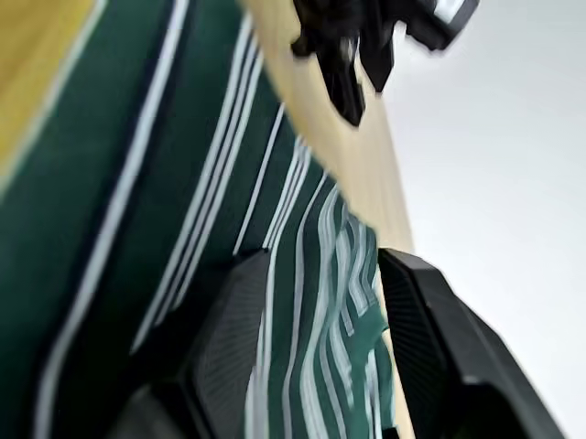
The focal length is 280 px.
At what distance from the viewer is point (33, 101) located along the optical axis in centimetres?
6.1

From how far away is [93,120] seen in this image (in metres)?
0.071

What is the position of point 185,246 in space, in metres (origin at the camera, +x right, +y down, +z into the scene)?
(-0.035, 0.004, 0.089)

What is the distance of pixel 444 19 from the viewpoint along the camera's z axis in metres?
0.157

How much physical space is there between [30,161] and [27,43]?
0.099ft

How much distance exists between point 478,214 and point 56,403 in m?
0.680

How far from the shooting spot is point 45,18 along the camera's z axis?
6.6cm

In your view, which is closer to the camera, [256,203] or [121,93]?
[121,93]

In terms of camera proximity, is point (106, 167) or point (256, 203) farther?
point (256, 203)

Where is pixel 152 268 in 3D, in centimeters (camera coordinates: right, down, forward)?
(-4.1, 1.0, 8.0)

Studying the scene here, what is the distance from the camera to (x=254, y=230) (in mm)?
113

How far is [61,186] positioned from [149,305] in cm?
3.7

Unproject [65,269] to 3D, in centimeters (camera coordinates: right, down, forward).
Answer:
(-5.2, 0.8, 6.3)

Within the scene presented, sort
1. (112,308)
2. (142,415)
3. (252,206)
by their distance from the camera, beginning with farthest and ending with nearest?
(252,206) → (112,308) → (142,415)

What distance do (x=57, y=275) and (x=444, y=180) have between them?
0.691m

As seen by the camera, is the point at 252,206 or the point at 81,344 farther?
the point at 252,206

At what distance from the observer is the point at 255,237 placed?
11.4cm

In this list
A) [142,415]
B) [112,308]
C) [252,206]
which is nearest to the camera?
[142,415]

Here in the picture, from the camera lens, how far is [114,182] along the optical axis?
7.4 centimetres

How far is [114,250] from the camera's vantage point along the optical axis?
7.2 centimetres

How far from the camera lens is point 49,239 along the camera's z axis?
0.197 ft

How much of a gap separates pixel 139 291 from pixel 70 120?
0.149 feet
